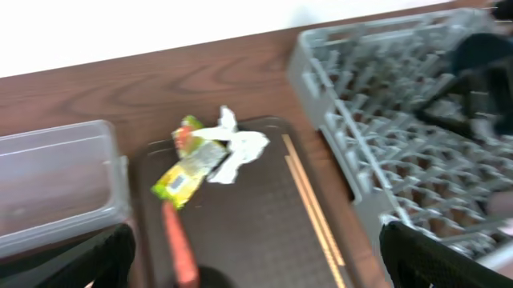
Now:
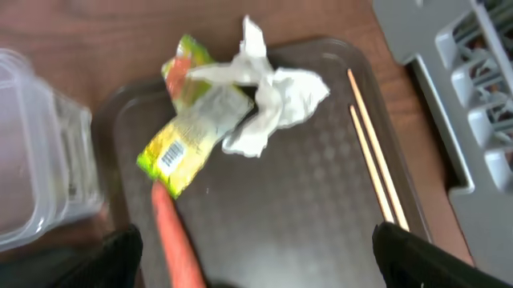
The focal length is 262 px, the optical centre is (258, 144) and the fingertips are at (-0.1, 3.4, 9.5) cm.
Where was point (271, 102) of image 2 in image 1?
[238, 150]
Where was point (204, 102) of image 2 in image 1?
[198, 151]
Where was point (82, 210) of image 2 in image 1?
[122, 213]
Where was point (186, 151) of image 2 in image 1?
[187, 180]
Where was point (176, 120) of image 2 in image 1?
[181, 162]
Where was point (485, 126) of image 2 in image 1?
[355, 159]
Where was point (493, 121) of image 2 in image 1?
[358, 155]
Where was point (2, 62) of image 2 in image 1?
[99, 125]
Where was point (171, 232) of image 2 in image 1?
[175, 230]
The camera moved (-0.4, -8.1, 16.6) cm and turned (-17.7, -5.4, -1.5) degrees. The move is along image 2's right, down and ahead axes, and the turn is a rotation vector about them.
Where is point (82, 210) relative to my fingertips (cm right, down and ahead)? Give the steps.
Match in image 1: (122, 213)
Lens distortion: small
Without the rotation = (122, 213) rotated by (17.7, 5.4, 1.5) degrees = (155, 126)
Parallax in y = 126 - 210 = -84 px
Pixels from centre = 126 - 144 = -18 px
Depth = (focal length × move down - pixels from centre × move ahead) / parallax = (262 × (-8.1) - (-18) × 16.6) / (-84) = (-2122.2 - (-298.8)) / (-84) = -1823.4 / (-84) = 21.7 cm
Right of the camera ≈ -14.8 cm
Down from the camera ≈ 5.5 cm
From the fingertips = (right, down, depth) - fingertips = (-14.8, 5.5, 21.7) - (-0.1, 3.4, 9.5) = (-14.7, 2.1, 12.2) cm
Between the fingers? no
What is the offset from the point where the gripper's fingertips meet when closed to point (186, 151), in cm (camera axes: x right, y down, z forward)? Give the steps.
Match in image 1: (187, 180)
Lens distortion: small
Without the rotation = (187, 180) rotated by (17.7, 5.4, 1.5) degrees = (213, 97)
Parallax in y = 97 - 151 = -54 px
Pixels from centre = 97 - 144 = -47 px
Depth = (focal length × move down - pixels from centre × move ahead) / parallax = (262 × (-8.1) - (-47) × 16.6) / (-54) = (-2122.2 - (-780.2)) / (-54) = -1342 / (-54) = 24.9 cm
Right of the camera = (x - centre x) × depth / focal length = (186 - 258) × 24.9 / 262 = -6.8 cm
Down from the camera = (y - centre y) × depth / focal length = (151 - 144) × 24.9 / 262 = 0.7 cm
From the fingertips = (right, down, depth) - fingertips = (-6.8, 0.7, 24.9) - (-0.1, 3.4, 9.5) = (-6.7, -2.7, 15.4) cm
Between the fingers? no
